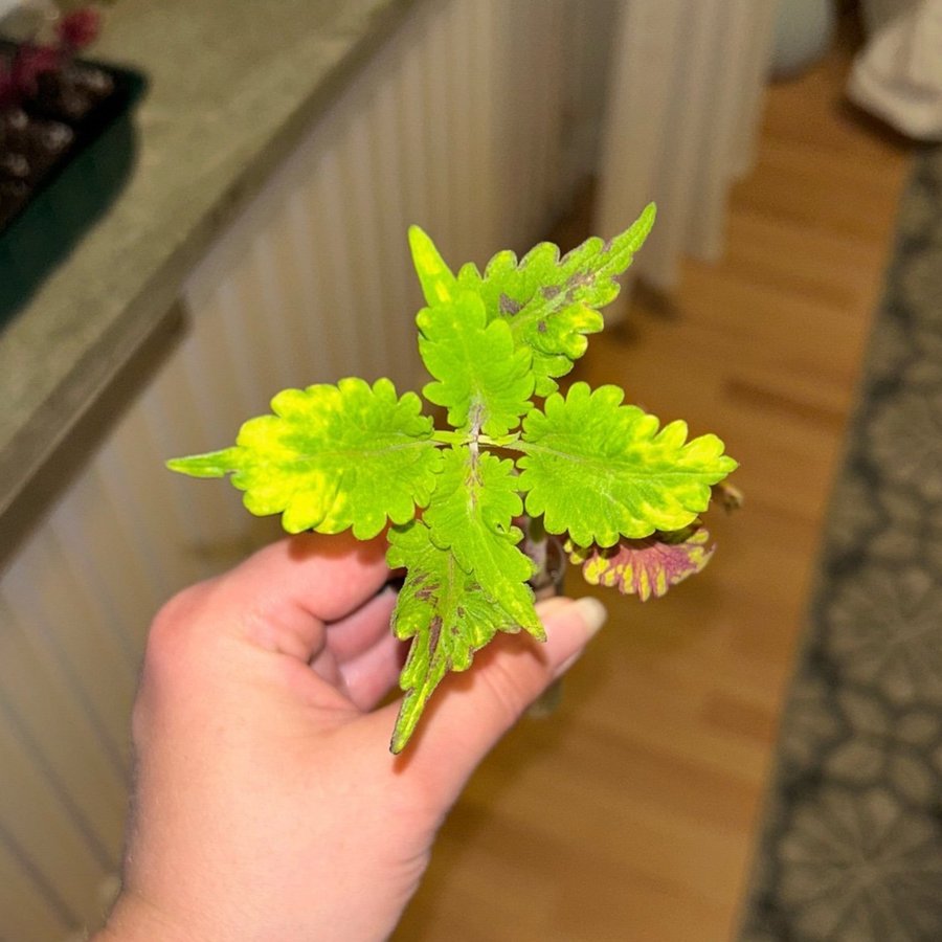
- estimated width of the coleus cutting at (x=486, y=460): 0.124 metres
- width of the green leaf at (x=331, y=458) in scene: 0.033 metres
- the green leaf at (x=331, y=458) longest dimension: 0.061 metres
